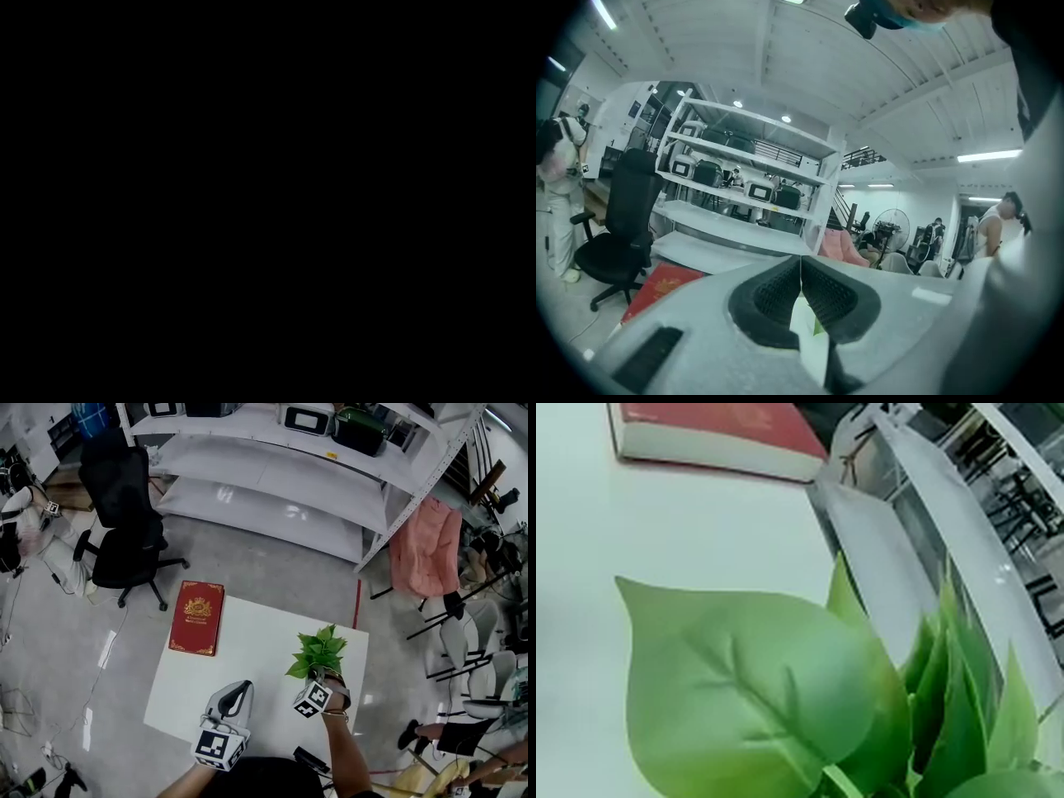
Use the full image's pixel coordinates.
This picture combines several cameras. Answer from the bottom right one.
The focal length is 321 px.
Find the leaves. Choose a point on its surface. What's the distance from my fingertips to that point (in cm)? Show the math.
Where the fingertips would meet: at (754, 791), depth ≈ 10.7 cm
Leaves: at (769, 702), depth ≈ 9.2 cm
Ahead = object depth - fingertip depth = 9.2 - 10.7 = -1.5 cm
Right of the fingertips ≈ 0.6 cm
Down from the fingertips ≈ -3.5 cm
Straight-line distance = √(ahead² + right² + down²) = √((-1.5)² + 0.6² + (-3.5)²) = 3.9 cm
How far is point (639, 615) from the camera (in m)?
0.097
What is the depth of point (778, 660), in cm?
9.4
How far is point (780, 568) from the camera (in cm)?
34.4
